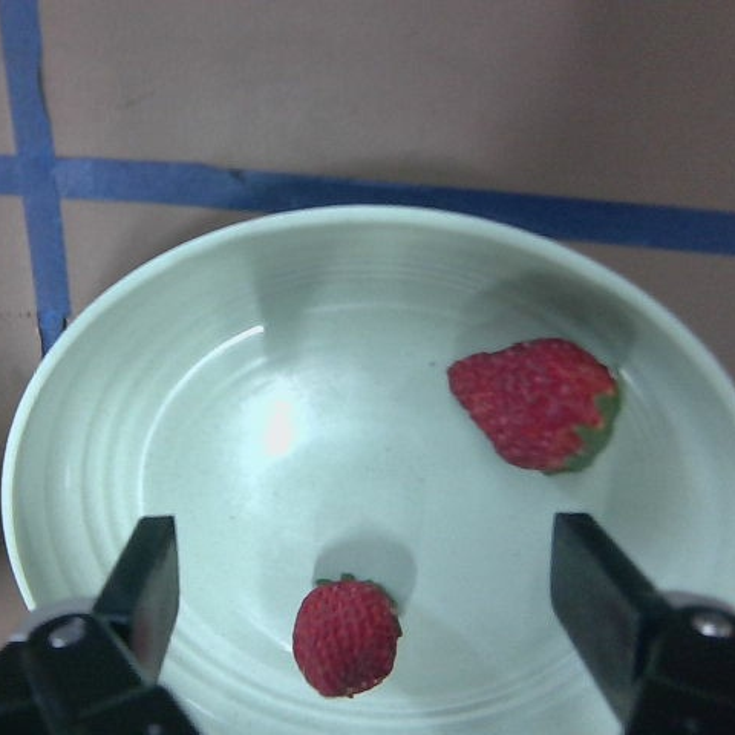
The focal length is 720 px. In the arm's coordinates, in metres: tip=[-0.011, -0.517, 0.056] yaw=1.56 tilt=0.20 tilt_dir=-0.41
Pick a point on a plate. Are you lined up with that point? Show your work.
Plate: at (250, 389)
Going straight down, the gripper lands at: (368, 457)
Offset right in the image ≈ -0.031 m
Offset up in the image ≈ 0.020 m
Image right, in the arm's axes = (cos(yaw), sin(yaw)) = (cos(1.56), sin(1.56)) = (0.011, 1.000)
Image up, in the arm's axes = (-sin(yaw), cos(yaw)) = (-1.000, 0.011)
Move = offset right · image right + offset up · image up = -0.031 · (0.011, 1.000) + 0.020 · (-1.000, 0.011) = (-0.020, -0.031) m
Target = tip + move = (-0.011, -0.517) + (-0.020, -0.031) = (-0.031, -0.548) m
Distance to move = √((-0.020)² + (-0.031)²) = 0.037 m
Lined up (within 0.02 m)? 0.037 ≥ 0.02, so no
